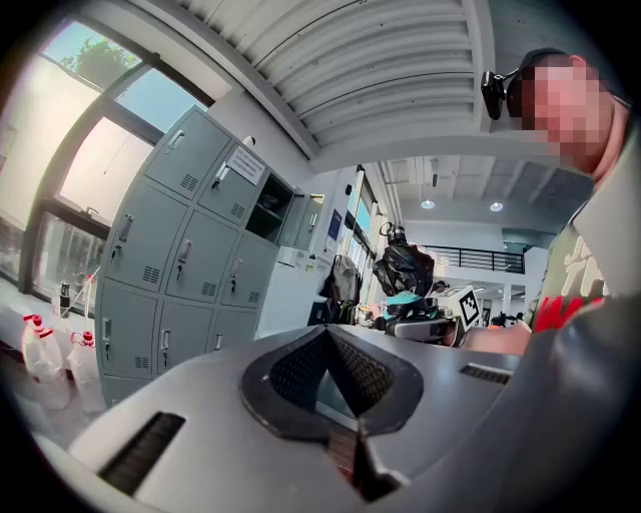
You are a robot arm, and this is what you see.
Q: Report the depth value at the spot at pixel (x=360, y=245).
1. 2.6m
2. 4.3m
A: 2
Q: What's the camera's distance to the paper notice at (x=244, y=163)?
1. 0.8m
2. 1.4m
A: 1
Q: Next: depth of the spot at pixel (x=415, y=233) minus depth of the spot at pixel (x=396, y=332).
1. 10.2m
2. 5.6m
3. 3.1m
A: 2
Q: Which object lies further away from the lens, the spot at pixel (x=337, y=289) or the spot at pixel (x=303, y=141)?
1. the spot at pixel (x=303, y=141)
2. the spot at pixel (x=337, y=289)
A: 2
